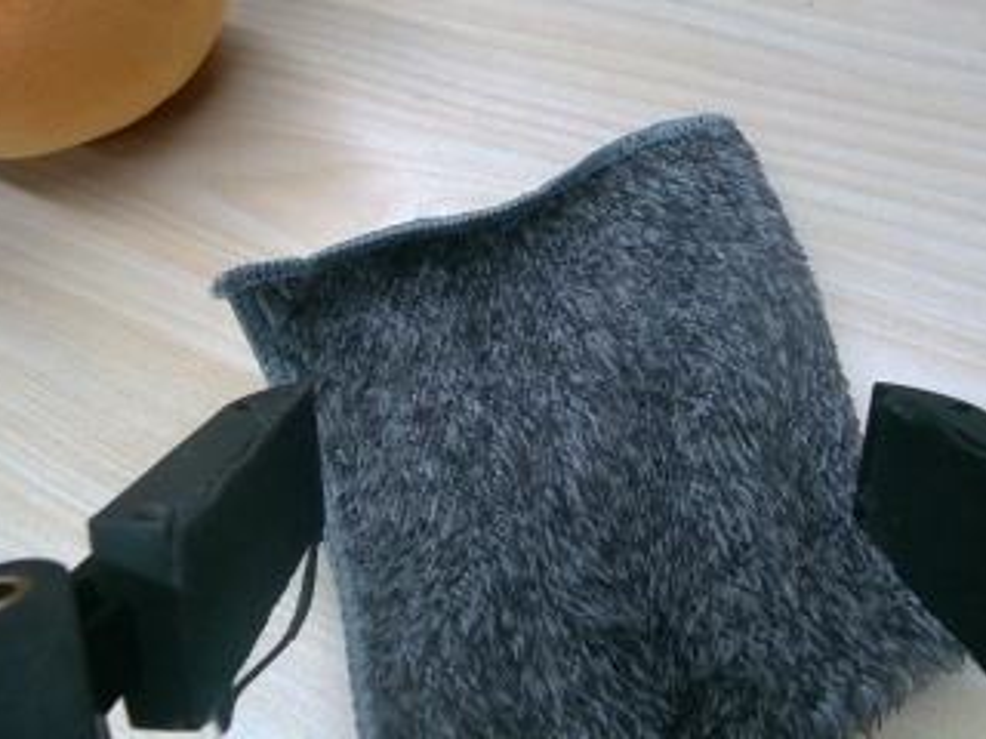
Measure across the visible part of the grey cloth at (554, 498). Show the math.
True span ≈ 12.2 cm
Endpoints: (336, 574), (849, 398)
Span in pixels = √((849 - 336)² + (574 - 398)²) = 542 px
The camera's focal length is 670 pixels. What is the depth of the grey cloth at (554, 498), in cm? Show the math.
Depth = focal length · true span / span in pixels = 670 · 12.2 / 542 = 15.1 cm
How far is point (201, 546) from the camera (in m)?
0.07
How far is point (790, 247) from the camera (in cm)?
16.4
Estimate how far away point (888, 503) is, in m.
0.09
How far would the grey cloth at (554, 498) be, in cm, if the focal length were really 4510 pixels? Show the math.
Depth = focal length · true span / span in pixels = 4510 · 12.2 / 542 = 101.5 cm
